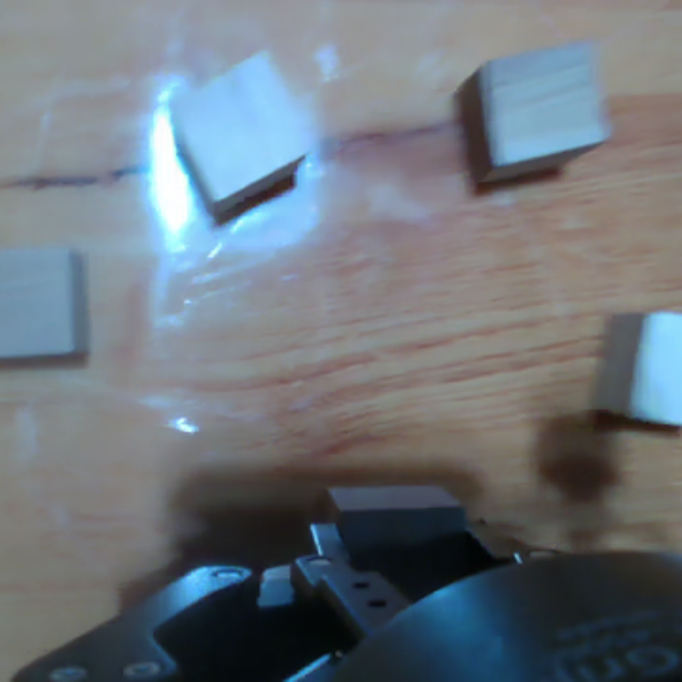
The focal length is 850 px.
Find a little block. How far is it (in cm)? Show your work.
Position in the image: (23, 304)
Edge pixels: (20, 248), (25, 358)
Span in pixels = √((25 - 20)² + (358 - 248)²) = 110 px
True span ≈ 3.0 cm
Depth = focal length · true span / span in pixels = 850 · 3.0 / 110 = 23.2 cm
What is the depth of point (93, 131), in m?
0.26
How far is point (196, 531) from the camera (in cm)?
26.7
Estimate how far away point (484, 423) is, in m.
0.27
